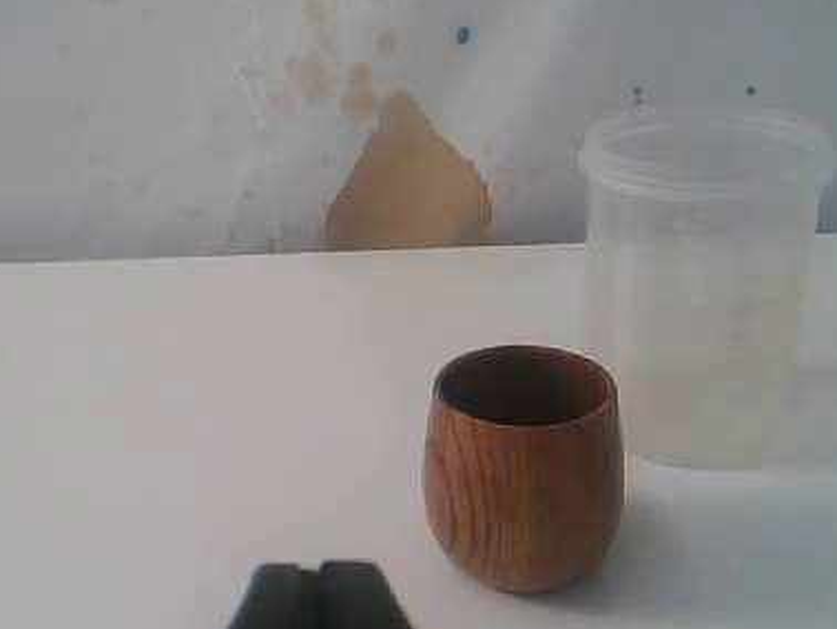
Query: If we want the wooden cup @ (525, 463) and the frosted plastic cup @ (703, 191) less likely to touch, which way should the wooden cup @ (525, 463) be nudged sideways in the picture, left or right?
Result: left
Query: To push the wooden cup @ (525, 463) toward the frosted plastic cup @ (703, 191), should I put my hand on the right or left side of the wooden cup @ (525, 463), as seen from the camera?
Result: left
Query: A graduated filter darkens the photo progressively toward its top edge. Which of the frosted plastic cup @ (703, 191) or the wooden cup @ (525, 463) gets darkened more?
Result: the frosted plastic cup
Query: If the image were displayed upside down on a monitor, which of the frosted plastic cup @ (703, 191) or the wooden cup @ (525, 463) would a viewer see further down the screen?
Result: the frosted plastic cup
